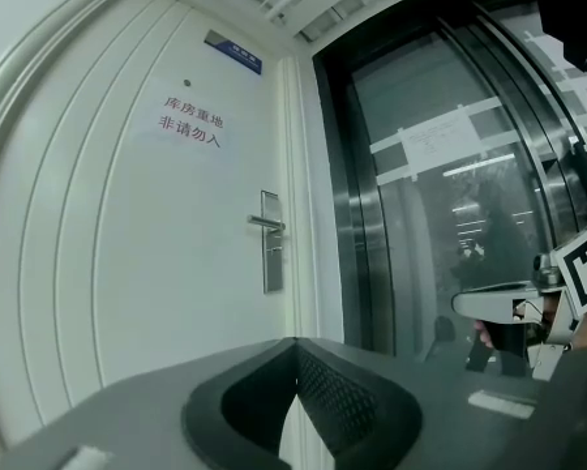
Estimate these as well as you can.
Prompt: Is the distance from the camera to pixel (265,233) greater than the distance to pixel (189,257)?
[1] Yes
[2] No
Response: [1]

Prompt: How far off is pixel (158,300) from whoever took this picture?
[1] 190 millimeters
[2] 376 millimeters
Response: [2]

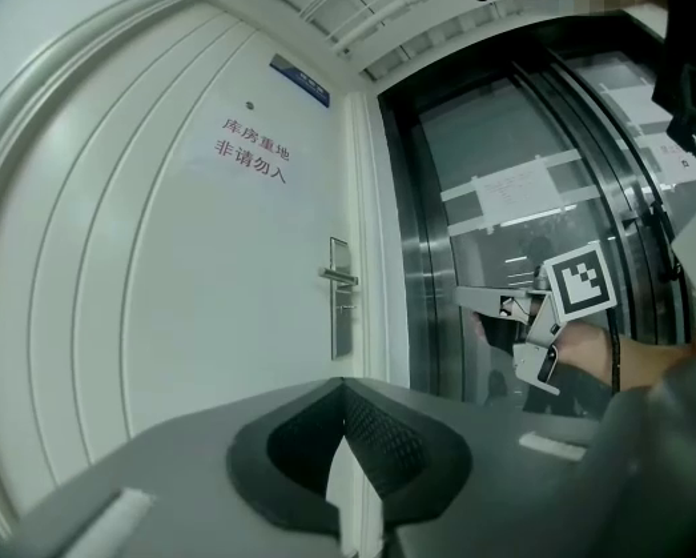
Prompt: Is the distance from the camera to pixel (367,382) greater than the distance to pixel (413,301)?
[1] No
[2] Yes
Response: [1]

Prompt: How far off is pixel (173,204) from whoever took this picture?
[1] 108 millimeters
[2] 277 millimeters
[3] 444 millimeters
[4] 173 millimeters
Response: [2]

